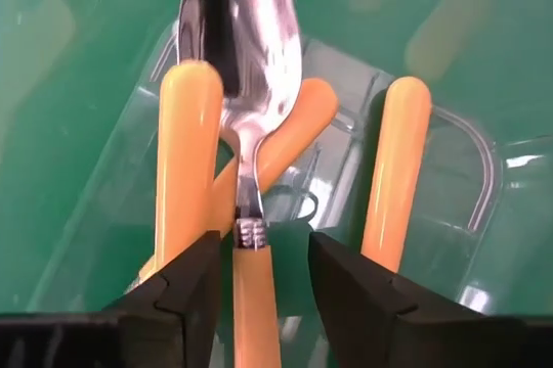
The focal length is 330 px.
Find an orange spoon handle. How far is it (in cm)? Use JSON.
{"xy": [409, 105], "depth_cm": 10.6}
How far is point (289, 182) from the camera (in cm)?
11.6
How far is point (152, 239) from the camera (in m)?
0.114
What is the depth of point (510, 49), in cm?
11.8
